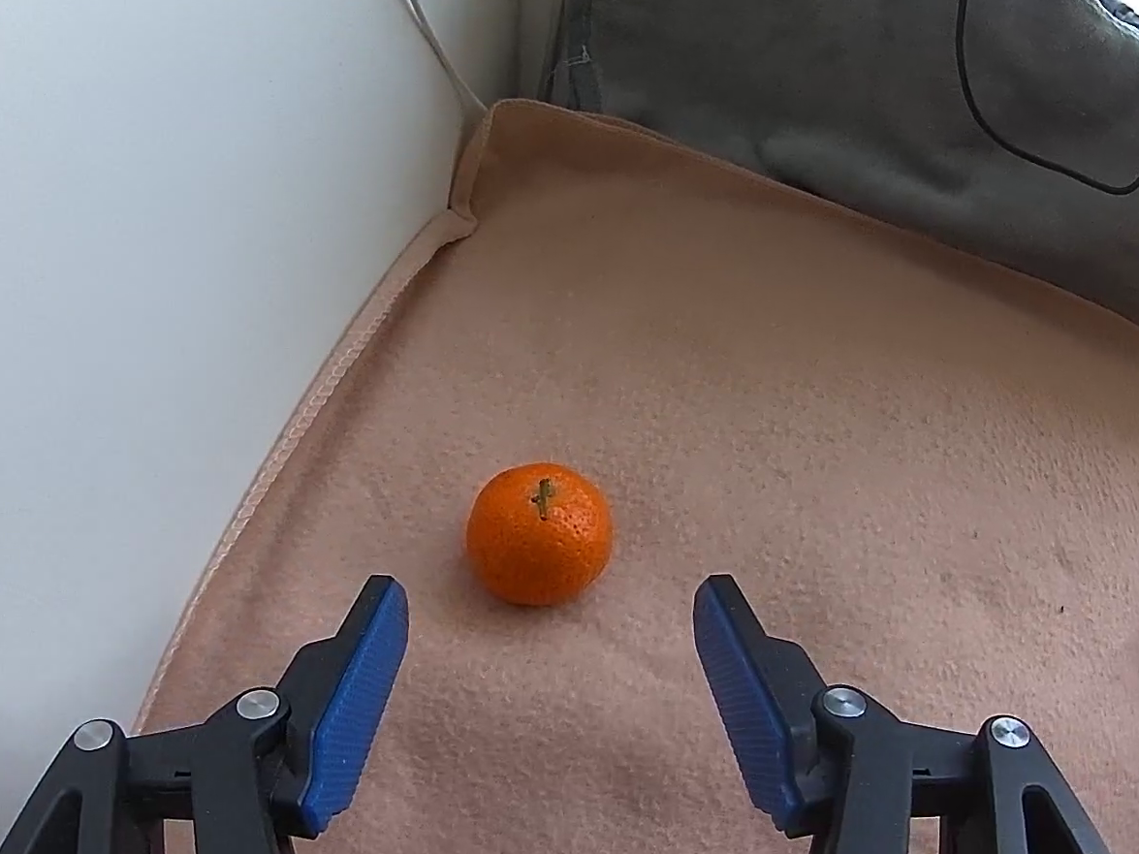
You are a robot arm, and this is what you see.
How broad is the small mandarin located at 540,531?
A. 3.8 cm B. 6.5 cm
A
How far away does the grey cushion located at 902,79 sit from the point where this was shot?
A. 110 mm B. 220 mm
B
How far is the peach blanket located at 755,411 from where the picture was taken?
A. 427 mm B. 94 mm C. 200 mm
C
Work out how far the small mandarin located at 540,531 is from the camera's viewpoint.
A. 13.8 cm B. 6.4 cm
A
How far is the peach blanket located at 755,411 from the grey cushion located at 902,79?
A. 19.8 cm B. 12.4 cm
A
